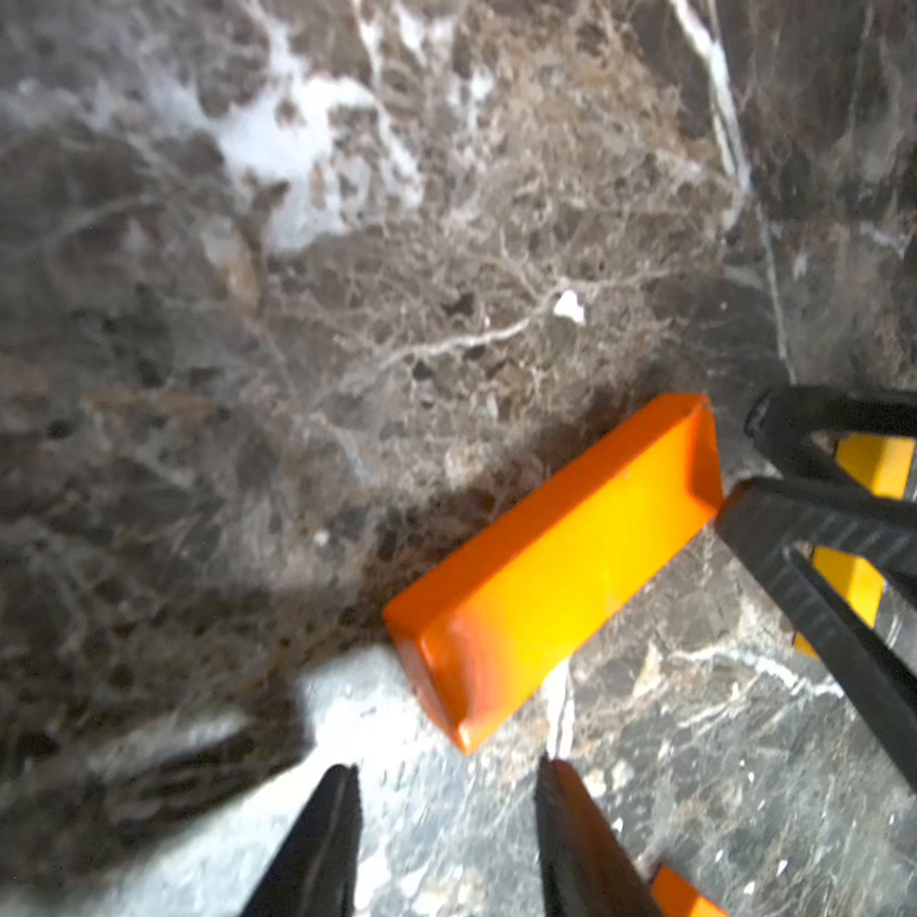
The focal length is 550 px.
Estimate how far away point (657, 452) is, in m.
0.12
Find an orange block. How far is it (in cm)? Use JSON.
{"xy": [506, 608], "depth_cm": 10.3}
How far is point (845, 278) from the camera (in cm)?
18.8
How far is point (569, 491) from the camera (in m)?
0.12
